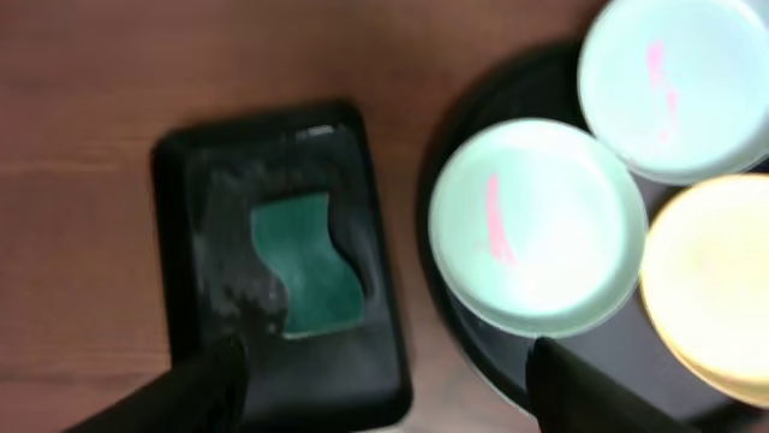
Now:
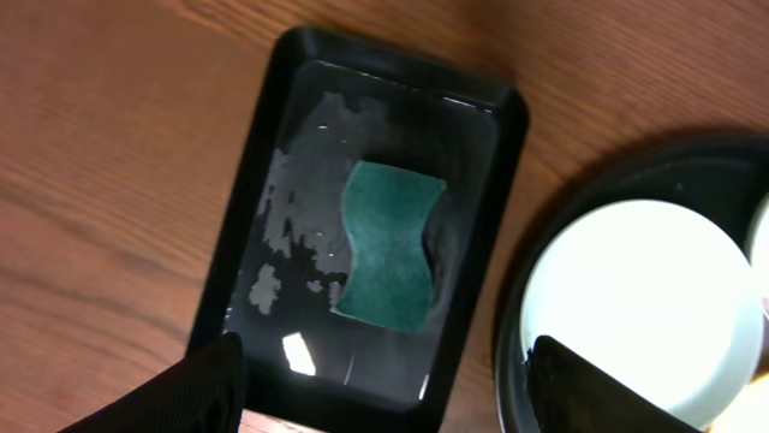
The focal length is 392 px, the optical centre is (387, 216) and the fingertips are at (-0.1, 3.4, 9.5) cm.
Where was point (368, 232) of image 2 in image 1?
[284, 260]
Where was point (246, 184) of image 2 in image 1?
[175, 274]
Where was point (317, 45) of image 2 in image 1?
[188, 142]
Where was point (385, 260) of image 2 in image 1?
[306, 275]
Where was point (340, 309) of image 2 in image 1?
[292, 332]
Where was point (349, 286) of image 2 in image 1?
[290, 311]
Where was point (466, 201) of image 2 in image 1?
[357, 199]
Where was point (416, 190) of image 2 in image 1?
[305, 209]
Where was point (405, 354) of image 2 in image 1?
[369, 346]
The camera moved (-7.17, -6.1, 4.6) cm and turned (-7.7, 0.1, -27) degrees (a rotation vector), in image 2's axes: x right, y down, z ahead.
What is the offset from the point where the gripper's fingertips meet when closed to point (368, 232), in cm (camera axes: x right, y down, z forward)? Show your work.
Match in image 1: (284, 260)
Lens distortion: small
Corrected for the turn = (284, 260) rotated by (7.7, -0.1, 27) degrees = (286, 157)
Shift in x = 286 − 368 = -82 px
Pixels from centre = 286 − 387 = -101 px
Depth = (focal length × move right − pixels from centre × move ahead) ÷ shift = (392 × (-7.17) − (-101) × 4.6) ÷ (-82) = (-2810.64 − (-464.6)) ÷ (-82) = -2346.04 ÷ (-82) = 28.6 cm
Right of the camera = (x − centre x) × depth ÷ focal length = (368 − 387) × 28.6 ÷ 392 = -1.4 cm
Down from the camera = (y − centre y) × depth ÷ focal length = (232 − 216) × 28.6 ÷ 392 = 1.2 cm
Offset = (right, down, depth) − fingertips = (-1.4, 1.2, 28.6) − (-0.1, 3.4, 9.5) = (-1.3, -2.2, 19.1) cm
Between the fingers? no
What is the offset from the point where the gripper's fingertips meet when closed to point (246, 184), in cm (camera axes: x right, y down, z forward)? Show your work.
Match in image 1: (175, 274)
Lens distortion: small
Corrected for the turn = (175, 274) rotated by (7.7, -0.1, 27) degrees = (182, 120)
Shift in x = 182 − 246 = -64 px
Pixels from centre = 182 − 387 = -205 px
Depth = (focal length × move right − pixels from centre × move ahead) ÷ shift = (392 × (-7.17) − (-205) × 4.6) ÷ (-64) = (-2810.64 − (-943)) ÷ (-64) = -1867.64 ÷ (-64) = 29.2 cm
Right of the camera = (x − centre x) × depth ÷ focal length = (246 − 387) × 29.2 ÷ 392 = -10.5 cm
Down from the camera = (y − centre y) × depth ÷ focal length = (184 − 216) × 29.2 ÷ 392 = -2.4 cm
Offset = (right, down, depth) − fingertips = (-10.5, -2.4, 29.2) − (-0.1, 3.4, 9.5) = (-10.4, -5.8, 19.7) cm
Between the fingers? no
